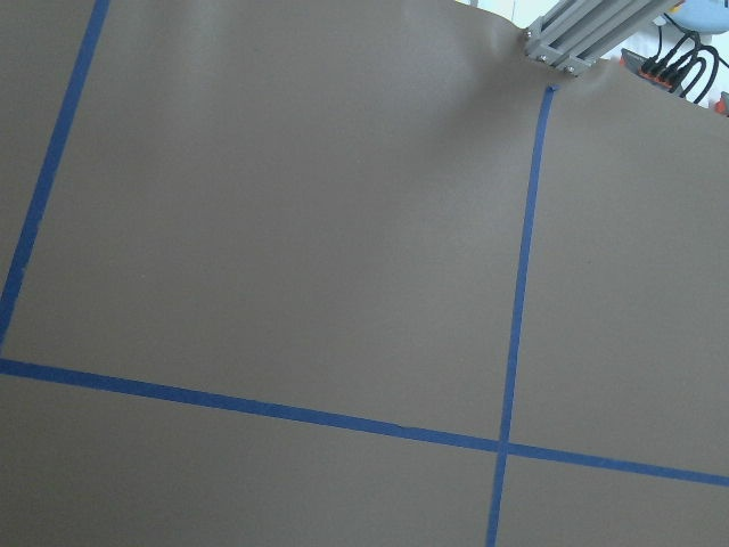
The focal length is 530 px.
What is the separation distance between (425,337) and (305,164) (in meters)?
0.177

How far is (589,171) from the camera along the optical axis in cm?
53.0

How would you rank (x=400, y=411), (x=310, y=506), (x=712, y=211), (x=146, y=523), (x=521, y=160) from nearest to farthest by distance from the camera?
(x=146, y=523) < (x=310, y=506) < (x=400, y=411) < (x=521, y=160) < (x=712, y=211)

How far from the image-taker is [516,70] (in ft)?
1.690

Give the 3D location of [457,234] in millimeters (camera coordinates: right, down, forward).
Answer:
(83, -38, 475)

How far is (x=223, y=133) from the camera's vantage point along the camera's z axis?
42.1cm

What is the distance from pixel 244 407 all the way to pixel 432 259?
199mm

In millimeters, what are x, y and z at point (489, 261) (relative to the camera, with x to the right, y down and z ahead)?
(113, -14, 481)

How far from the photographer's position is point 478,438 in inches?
17.97

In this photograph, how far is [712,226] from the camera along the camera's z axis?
57.4cm

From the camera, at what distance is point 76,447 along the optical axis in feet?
1.187

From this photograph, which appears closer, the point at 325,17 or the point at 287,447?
the point at 287,447

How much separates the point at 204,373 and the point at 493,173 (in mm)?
309

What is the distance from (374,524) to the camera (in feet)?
1.373

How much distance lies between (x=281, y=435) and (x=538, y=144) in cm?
35.8

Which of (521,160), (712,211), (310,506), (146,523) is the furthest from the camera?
(712,211)

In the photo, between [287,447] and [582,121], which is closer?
[287,447]

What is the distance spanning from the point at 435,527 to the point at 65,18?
19.28 inches

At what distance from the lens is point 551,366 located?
488mm

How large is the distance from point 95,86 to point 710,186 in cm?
61.2

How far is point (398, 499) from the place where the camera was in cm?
42.7

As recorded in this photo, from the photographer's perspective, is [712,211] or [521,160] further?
[712,211]

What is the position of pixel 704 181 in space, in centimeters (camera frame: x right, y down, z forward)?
(37.2, -10.4, 57.8)
